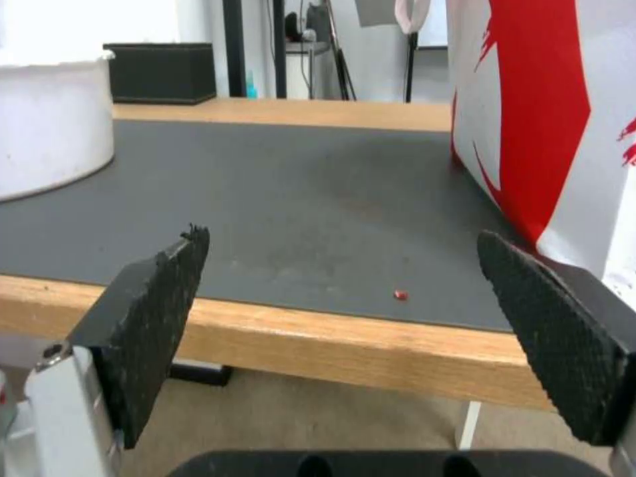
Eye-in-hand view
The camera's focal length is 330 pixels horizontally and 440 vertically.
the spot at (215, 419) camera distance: 106.6cm
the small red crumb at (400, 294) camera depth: 21.9cm
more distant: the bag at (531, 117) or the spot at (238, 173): the spot at (238, 173)
